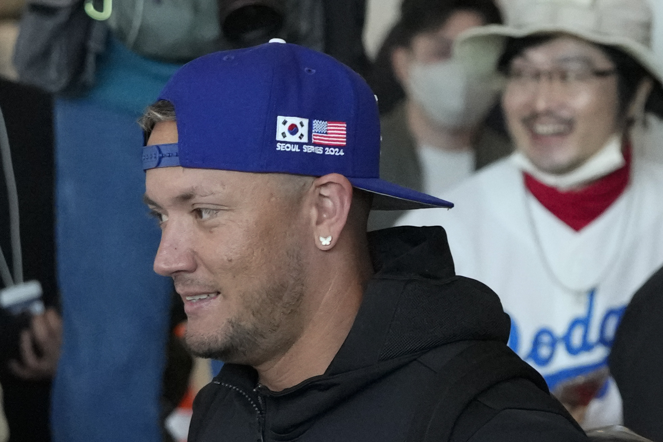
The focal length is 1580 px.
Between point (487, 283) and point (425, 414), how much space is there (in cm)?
242

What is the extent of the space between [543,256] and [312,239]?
2.04 meters

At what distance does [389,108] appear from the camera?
4574 millimetres

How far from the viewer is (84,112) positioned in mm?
4836

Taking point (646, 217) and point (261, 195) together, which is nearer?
point (261, 195)

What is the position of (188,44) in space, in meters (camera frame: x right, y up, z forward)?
(-0.42, 0.52, 4.64)

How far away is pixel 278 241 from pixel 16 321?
103 inches

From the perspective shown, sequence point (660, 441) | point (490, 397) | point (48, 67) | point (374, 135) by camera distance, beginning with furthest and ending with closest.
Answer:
point (48, 67), point (660, 441), point (374, 135), point (490, 397)

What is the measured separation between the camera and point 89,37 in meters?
4.72

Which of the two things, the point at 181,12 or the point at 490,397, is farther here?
the point at 181,12

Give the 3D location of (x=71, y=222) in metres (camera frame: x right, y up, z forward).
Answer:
(-0.80, 0.00, 4.86)

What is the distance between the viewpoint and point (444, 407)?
189 centimetres

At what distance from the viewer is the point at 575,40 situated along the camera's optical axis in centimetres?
415

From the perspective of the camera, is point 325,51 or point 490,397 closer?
point 490,397

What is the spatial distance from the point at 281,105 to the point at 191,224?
22 centimetres

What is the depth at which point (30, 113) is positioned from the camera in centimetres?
482

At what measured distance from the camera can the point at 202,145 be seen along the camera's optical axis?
2.20 m

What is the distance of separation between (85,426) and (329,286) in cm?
270

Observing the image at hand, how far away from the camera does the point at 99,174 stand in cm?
484

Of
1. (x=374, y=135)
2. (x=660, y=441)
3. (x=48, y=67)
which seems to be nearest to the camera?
(x=374, y=135)

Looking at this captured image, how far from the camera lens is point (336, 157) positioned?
232 cm

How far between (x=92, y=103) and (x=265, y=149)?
2701 millimetres

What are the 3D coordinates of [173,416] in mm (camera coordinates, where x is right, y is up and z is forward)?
(-485, -599, 4840)
